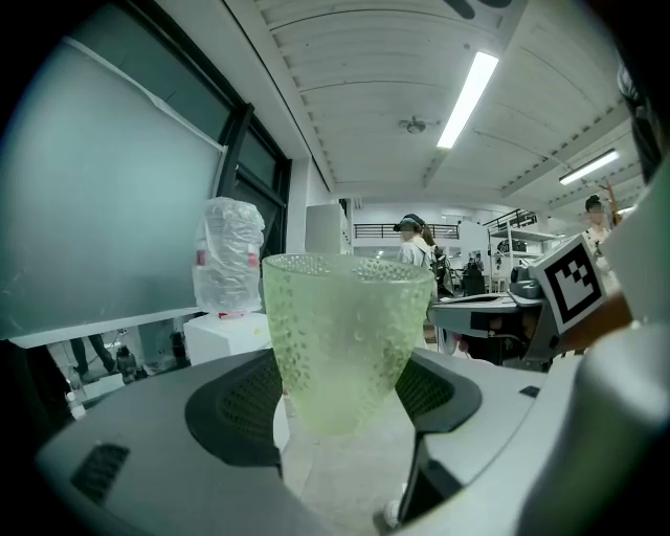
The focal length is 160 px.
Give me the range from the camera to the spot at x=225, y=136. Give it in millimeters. 961
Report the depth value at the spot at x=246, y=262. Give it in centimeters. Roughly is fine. 57
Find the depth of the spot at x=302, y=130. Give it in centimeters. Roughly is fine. 147
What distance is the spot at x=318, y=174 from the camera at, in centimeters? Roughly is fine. 229
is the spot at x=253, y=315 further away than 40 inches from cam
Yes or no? no
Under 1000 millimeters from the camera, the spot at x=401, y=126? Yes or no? no
